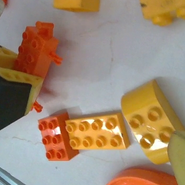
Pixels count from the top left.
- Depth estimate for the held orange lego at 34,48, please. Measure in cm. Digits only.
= 20.1
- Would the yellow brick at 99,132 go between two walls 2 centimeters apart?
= no
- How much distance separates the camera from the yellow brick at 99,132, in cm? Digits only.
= 19.8
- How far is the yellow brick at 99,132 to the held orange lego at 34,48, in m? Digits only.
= 0.102
